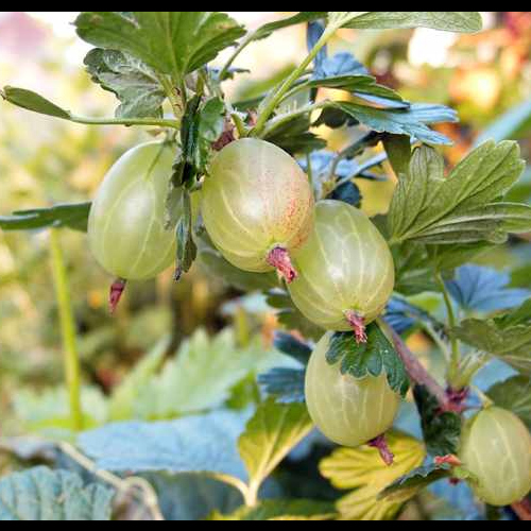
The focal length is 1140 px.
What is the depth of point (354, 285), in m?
0.193
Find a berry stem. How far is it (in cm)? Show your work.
Location: (417, 369)
Endpoints: (378, 320), (450, 410)
Size in pixels = √((450 − 378)² + (410 − 320)²) = 115 px
Actual size ≈ 2.2 cm
Distance = focal length × actual size ÷ size in pixels = 1140 × 2.2 ÷ 115 = 21.8 cm
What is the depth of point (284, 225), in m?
0.183
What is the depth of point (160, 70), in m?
0.187
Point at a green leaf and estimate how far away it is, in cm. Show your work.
Location: (161, 36)
Endpoints: (76, 28), (240, 36)
Size in pixels = √((240 − 76)² + (36 − 28)²) = 164 px
Actual size ≈ 2.6 cm
Distance = focal length × actual size ÷ size in pixels = 1140 × 2.6 ÷ 164 = 18.1 cm
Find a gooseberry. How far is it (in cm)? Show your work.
Location: (257, 206)
Endpoints: (242, 139), (287, 280)
Size in pixels = √((287 − 242)² + (280 − 139)²) = 148 px
Actual size ≈ 2.4 cm
Distance = focal length × actual size ÷ size in pixels = 1140 × 2.4 ÷ 148 = 18.5 cm
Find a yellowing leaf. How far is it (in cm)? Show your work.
Location: (371, 477)
Endpoints: (337, 503), (421, 443)
Size in pixels = √((421 − 337)² + (503 − 443)²) = 103 px
Actual size ≈ 2.2 cm
Distance = focal length × actual size ÷ size in pixels = 1140 × 2.2 ÷ 103 = 24.3 cm
